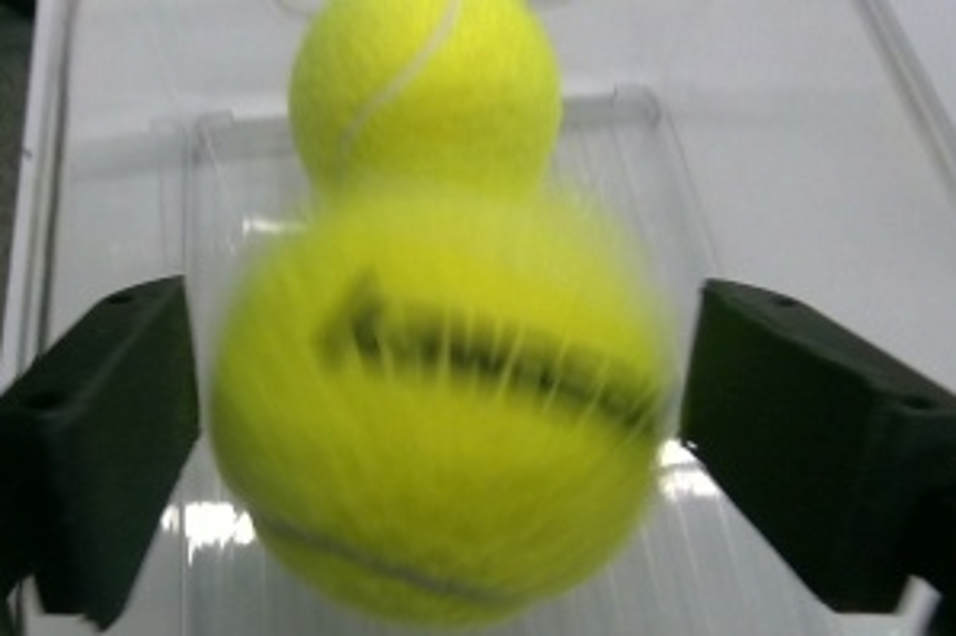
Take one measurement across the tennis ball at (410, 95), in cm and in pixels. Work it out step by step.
Physical span ≈ 6.2 cm
Opposite edges: (289, 95), (557, 95)
Span in the image = 557 − 289 = 268 px
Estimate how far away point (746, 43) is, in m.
0.24
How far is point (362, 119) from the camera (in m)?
0.15
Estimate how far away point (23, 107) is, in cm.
107.7
